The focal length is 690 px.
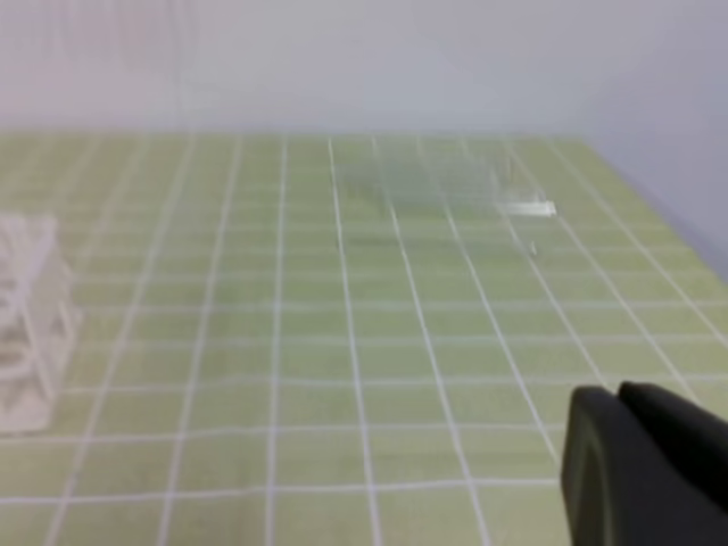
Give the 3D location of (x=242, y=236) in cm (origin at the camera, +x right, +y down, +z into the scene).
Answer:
(-8.6, -4.5, 54.9)

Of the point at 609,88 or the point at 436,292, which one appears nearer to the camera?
the point at 436,292

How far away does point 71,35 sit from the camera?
26.95 inches

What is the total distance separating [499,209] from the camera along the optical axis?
2.002 ft

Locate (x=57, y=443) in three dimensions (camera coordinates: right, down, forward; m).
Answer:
(-0.146, 0.075, 0.346)

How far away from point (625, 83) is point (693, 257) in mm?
285

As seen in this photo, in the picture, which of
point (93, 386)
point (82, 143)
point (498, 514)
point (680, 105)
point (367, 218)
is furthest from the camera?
point (680, 105)

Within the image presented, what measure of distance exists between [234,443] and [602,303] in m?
0.28

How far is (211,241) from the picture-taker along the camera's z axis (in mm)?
539

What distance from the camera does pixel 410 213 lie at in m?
0.60

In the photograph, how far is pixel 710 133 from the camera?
785 mm

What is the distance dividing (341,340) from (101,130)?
0.45m

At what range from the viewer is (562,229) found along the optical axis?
58.0cm

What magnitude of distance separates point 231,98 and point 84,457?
0.49m

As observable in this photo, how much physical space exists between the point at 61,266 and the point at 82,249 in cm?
13.9

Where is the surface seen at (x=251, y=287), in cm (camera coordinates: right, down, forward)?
(-7.0, -0.4, 48.3)

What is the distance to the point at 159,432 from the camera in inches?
13.99

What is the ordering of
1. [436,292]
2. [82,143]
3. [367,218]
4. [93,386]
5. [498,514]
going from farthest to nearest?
[82,143]
[367,218]
[436,292]
[93,386]
[498,514]

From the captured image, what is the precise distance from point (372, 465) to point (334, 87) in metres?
0.50

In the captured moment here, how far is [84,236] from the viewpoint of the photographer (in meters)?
0.54

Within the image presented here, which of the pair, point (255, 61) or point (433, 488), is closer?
point (433, 488)

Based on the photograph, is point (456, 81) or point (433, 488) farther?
point (456, 81)

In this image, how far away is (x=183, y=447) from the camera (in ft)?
1.14
